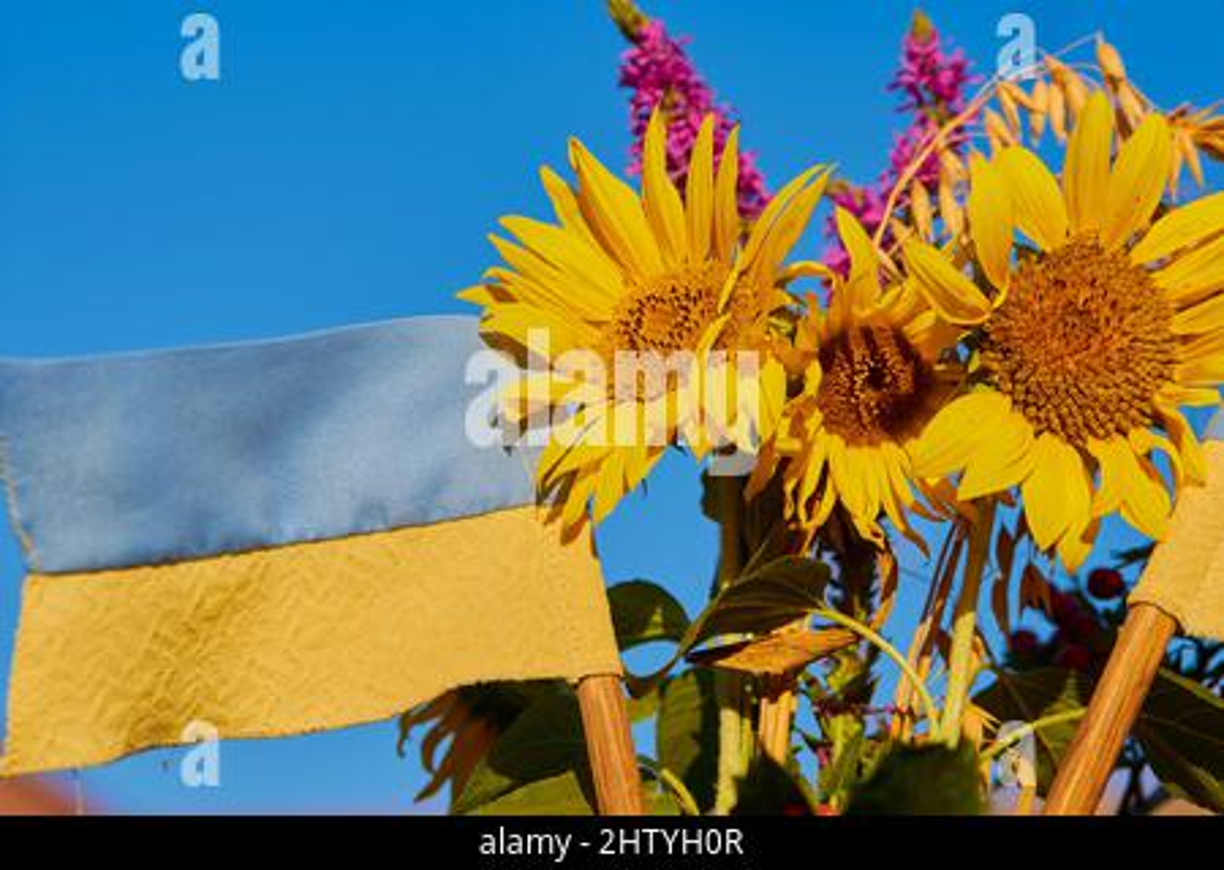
Question: Am I right that the sunflower at (646, 316) is wider than 9 centimetres? (yes/no)
Answer: yes

Question: the depth at the sunflower stem at (730, 681)?
Answer: 76.2 centimetres

Question: Looking at the picture, what's the actual width of the dark sunflower center at (1081, 343)?
Answer: 6.1 centimetres

